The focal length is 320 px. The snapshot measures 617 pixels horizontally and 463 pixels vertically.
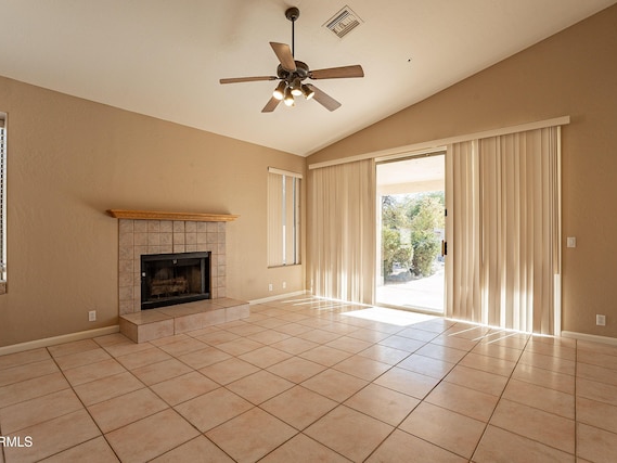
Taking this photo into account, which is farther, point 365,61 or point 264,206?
point 264,206

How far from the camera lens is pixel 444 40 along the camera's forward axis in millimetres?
3705

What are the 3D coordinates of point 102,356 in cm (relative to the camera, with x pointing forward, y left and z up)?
(322, 212, -128)

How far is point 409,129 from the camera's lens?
506cm

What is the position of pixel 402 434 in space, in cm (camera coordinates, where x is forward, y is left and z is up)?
(202, -60, -128)

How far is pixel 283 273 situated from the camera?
615cm

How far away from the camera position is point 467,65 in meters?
4.26

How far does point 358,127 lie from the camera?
220 inches

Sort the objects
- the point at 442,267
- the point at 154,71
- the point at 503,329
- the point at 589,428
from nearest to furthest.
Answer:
the point at 589,428, the point at 154,71, the point at 503,329, the point at 442,267

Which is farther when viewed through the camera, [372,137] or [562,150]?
[372,137]

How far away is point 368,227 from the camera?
555cm

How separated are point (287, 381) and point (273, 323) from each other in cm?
176

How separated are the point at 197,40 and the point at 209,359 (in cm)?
321

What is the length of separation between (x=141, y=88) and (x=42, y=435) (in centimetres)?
348

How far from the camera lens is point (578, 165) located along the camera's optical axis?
12.3 feet

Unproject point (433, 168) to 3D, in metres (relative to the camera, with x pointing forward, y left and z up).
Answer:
(5.75, -2.23, 1.13)

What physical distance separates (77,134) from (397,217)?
5.09 metres

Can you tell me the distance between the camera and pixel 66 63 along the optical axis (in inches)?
124

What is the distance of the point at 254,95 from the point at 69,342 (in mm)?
3756

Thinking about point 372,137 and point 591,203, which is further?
point 372,137

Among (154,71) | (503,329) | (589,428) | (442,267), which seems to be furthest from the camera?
(442,267)

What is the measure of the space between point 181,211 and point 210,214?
434 millimetres

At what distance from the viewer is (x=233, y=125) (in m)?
4.88
